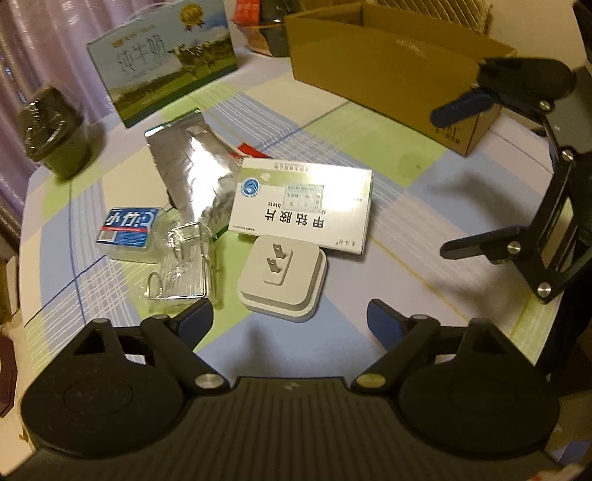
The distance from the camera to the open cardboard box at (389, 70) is 289 mm.
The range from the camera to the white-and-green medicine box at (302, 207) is 228 mm.
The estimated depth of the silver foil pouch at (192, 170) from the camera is 265 mm.
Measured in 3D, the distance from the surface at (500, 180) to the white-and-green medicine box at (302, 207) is 256 mm.
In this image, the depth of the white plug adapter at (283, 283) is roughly 200 mm.
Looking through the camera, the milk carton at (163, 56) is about 379 mm away.
